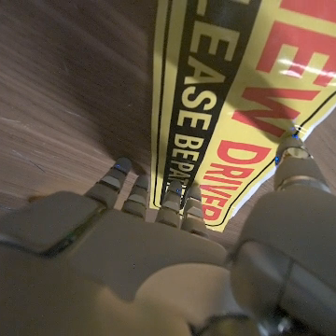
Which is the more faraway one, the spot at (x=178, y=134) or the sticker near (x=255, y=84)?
spot at (x=178, y=134)
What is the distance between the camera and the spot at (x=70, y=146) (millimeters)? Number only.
194
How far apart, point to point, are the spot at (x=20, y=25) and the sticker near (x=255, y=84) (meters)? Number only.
0.125
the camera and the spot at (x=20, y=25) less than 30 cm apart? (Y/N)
Y
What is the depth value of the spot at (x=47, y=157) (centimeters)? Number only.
21.5
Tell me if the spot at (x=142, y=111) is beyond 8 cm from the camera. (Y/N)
Y
